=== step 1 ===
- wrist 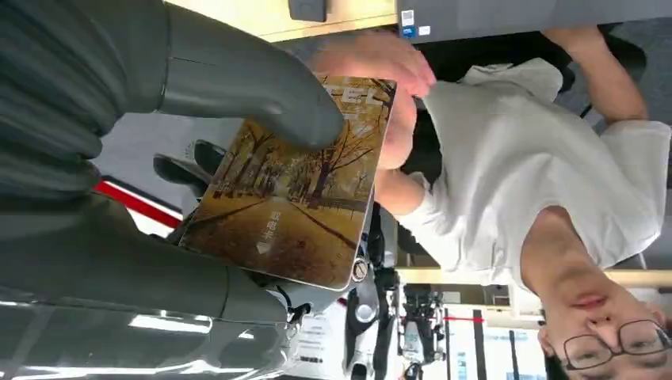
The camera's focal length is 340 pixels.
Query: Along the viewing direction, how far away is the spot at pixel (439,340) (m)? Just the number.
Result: 3.74
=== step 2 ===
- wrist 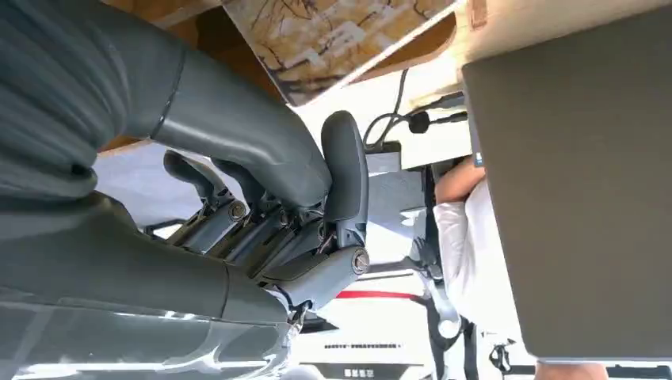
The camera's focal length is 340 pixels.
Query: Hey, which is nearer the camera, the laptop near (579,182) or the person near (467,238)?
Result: laptop
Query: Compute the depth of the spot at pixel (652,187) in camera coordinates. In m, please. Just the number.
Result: 0.17
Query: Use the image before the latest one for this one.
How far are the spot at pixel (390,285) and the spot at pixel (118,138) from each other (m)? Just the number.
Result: 2.14
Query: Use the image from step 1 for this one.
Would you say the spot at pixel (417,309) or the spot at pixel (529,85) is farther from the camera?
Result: spot at pixel (417,309)
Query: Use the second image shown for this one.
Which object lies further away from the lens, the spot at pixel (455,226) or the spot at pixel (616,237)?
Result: spot at pixel (455,226)
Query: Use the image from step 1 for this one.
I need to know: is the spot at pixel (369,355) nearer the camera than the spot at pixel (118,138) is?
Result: Yes.
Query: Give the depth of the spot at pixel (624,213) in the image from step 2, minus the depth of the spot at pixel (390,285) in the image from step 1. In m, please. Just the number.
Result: -1.76
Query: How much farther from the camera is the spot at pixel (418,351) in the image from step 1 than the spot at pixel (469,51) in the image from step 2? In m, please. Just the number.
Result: 3.33
